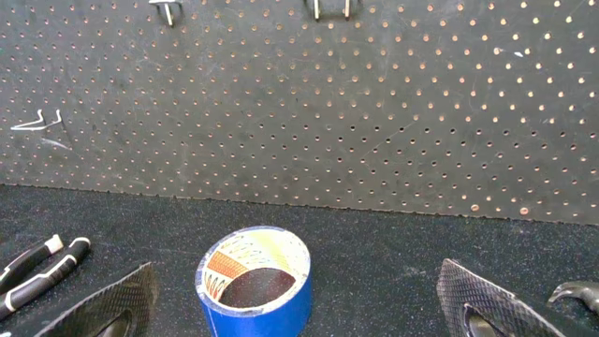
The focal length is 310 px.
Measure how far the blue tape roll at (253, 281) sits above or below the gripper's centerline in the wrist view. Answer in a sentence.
In the wrist view, the vertical jog that puts the tool tip in line with the blue tape roll at (253, 281) is 15.7 cm down.
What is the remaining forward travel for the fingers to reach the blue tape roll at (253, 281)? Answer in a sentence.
Ignoring sideways offset, the blue tape roll at (253, 281) is ahead of the fingertips along the tool axis by 13.3 cm.
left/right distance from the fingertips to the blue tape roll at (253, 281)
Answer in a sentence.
Measured sideways from the fingers, the position of the blue tape roll at (253, 281) is 4.5 cm left.
